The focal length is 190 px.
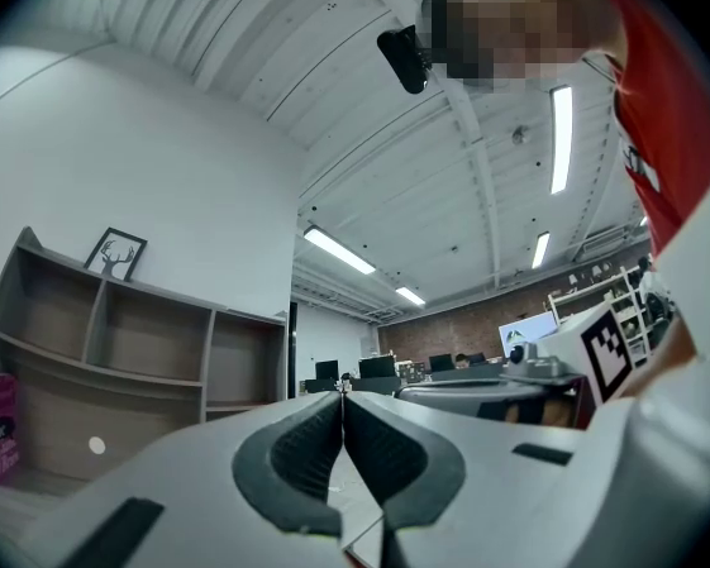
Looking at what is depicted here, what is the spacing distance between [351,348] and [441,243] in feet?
10.288

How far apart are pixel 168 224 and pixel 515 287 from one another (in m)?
5.777

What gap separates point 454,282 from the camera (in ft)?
14.027

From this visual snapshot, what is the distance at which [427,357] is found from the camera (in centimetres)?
454.0

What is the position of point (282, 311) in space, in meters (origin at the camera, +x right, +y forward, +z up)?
(-0.270, 0.677, -0.104)

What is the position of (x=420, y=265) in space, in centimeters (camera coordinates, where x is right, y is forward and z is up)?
(122.4, 348.3, 35.8)

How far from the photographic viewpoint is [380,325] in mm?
5181

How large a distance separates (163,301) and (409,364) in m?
2.604

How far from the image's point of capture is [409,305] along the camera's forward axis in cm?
484.3

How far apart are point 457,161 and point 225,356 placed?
2428mm

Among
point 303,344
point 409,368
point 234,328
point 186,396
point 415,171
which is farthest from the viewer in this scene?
point 303,344

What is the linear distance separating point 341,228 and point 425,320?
3657 millimetres

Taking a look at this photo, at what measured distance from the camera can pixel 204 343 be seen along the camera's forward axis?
43.4 cm

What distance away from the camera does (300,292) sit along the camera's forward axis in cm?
368.7

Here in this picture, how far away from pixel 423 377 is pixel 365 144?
9.050 feet

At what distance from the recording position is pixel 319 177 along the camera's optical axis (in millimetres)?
1786

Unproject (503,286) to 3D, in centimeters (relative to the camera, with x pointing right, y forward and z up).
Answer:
(366.8, 414.9, -2.4)

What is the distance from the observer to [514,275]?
4.034 meters

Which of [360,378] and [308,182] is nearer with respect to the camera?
[308,182]

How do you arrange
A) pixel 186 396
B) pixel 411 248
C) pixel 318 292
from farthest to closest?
pixel 318 292 → pixel 411 248 → pixel 186 396

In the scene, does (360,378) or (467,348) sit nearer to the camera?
(360,378)

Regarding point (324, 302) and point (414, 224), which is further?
point (324, 302)

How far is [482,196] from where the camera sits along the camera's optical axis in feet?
6.861
